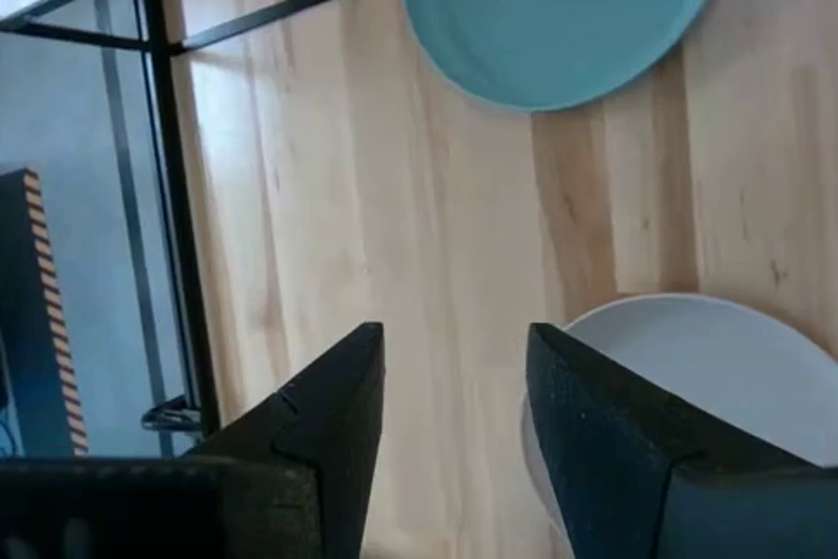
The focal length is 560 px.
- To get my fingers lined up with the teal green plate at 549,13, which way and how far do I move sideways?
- right 0.070 meters
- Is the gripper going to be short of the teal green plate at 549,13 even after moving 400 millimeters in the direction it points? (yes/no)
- no
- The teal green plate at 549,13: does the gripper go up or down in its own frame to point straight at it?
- up
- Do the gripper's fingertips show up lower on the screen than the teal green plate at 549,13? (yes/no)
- yes
